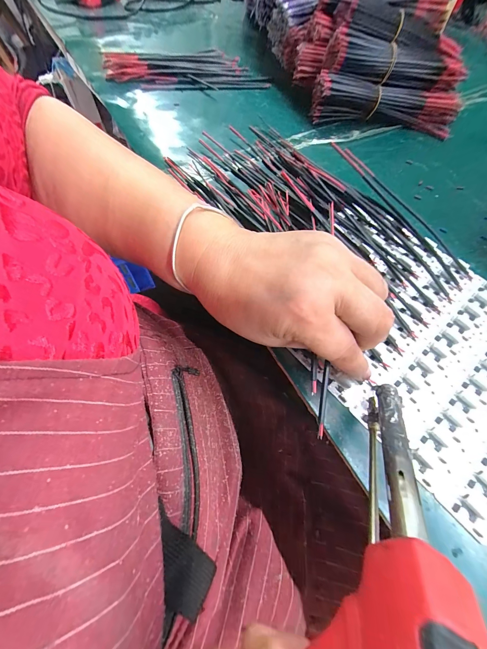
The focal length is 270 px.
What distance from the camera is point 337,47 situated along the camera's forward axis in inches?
13.28

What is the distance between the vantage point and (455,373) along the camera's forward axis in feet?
0.703

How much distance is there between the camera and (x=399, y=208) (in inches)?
11.11

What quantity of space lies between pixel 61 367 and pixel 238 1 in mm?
872

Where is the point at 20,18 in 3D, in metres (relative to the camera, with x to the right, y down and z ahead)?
(-1.075, -1.473, 1.309)

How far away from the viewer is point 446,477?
17.9 centimetres

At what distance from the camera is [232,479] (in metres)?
0.239

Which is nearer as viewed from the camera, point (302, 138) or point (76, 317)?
point (76, 317)

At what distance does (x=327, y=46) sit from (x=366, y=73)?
0.196 ft

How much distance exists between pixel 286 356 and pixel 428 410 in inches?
4.33

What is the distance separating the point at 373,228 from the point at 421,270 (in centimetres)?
6.4

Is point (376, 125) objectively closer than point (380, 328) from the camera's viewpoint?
No

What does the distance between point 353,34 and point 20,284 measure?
1.510 feet

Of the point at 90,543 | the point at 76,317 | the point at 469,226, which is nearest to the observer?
the point at 90,543

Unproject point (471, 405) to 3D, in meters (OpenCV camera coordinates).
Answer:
(0.169, 0.060, 0.201)

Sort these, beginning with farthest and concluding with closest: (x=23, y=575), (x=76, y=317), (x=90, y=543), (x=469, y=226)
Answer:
(x=469, y=226), (x=76, y=317), (x=90, y=543), (x=23, y=575)

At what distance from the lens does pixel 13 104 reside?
0.633 feet

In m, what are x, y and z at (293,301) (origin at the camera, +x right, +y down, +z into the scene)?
(0.027, -0.012, 0.145)

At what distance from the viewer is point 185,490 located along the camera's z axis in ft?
0.602

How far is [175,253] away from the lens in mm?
181

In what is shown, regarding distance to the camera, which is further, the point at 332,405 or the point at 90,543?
the point at 332,405

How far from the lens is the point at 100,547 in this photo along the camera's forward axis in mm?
105

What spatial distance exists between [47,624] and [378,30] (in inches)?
23.10
